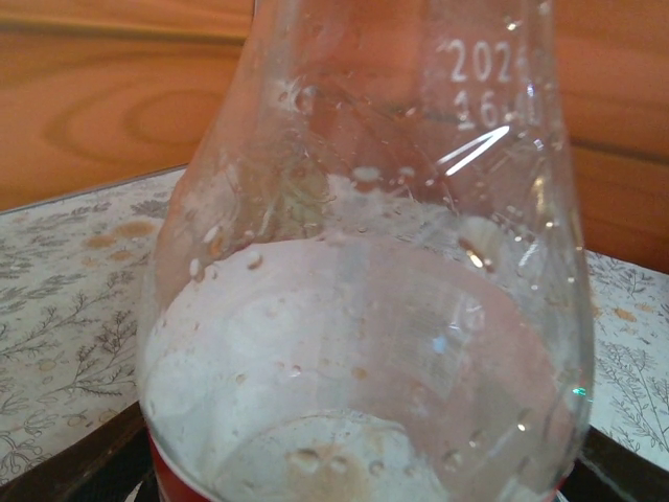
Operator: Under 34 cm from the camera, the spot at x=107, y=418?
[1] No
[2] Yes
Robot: 2
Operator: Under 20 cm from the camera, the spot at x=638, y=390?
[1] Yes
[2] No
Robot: 2
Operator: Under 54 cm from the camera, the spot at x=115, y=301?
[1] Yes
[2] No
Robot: 1
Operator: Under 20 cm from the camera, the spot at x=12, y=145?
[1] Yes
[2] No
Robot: 2
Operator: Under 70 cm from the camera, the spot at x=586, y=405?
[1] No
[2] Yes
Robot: 2
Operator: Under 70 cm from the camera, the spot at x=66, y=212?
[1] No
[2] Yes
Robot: 2
